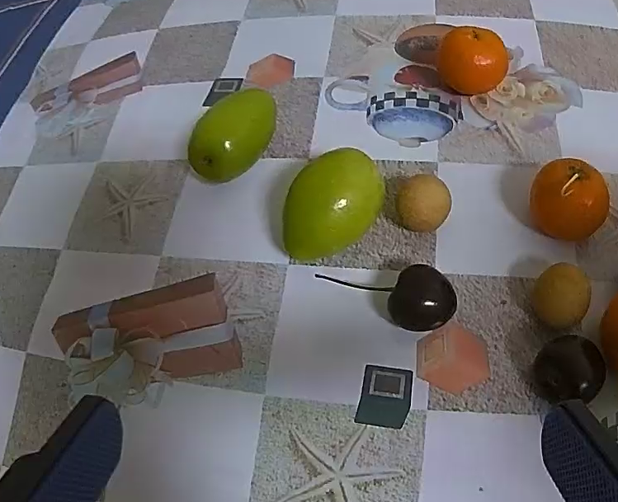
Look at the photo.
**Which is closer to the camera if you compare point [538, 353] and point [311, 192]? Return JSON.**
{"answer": "point [538, 353]"}

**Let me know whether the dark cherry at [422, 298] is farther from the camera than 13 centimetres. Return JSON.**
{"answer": true}

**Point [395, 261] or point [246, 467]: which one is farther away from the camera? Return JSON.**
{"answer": "point [395, 261]"}

